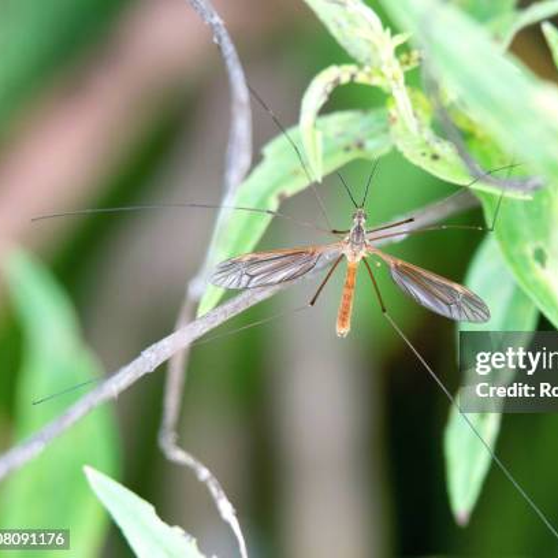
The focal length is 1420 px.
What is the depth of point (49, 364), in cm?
21.5
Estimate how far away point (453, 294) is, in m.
0.18
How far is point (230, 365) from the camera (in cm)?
27.5
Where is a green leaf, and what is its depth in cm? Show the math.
Location: (486, 423)
Edge pixels: (458, 521), (494, 240)
Size in pixels = √((494 - 458)² + (521 - 240)²) = 283 px
Physical size ≈ 3.7 cm
Distance = focal length · physical size / size in pixels = 1420 · 3.7 / 283 = 18.6 cm
